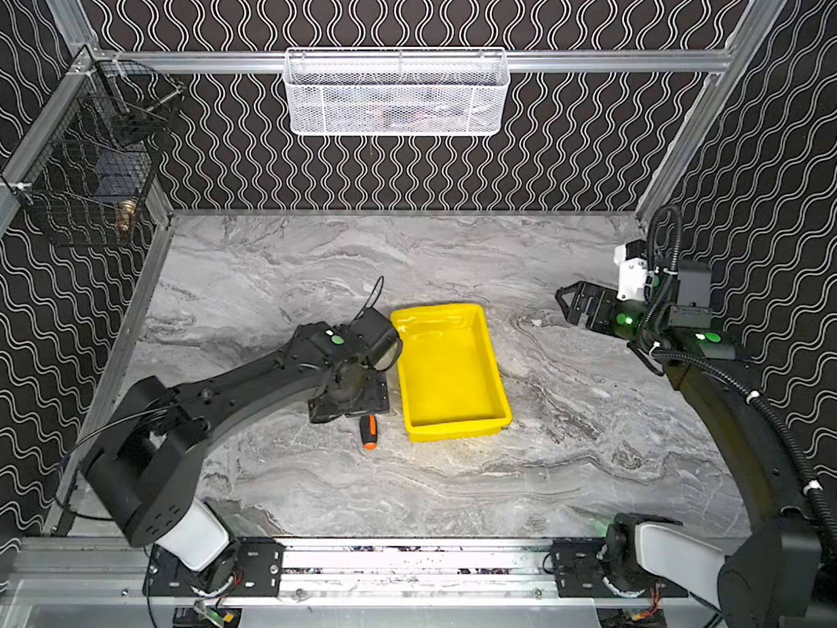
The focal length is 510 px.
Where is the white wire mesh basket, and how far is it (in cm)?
(376, 81), 60.6 cm
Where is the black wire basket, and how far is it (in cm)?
(89, 178), 95.8 cm
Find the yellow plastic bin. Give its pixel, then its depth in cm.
(454, 385), 94.7 cm
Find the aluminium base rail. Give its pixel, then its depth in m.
(121, 593), 0.738 m
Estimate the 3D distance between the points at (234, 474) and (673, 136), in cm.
111.2
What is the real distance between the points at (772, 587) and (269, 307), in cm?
87.5
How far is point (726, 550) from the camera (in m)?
0.516
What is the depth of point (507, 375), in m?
0.966
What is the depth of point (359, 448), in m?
0.876
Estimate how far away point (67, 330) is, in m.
0.893
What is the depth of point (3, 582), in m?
0.745
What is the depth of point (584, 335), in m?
1.025
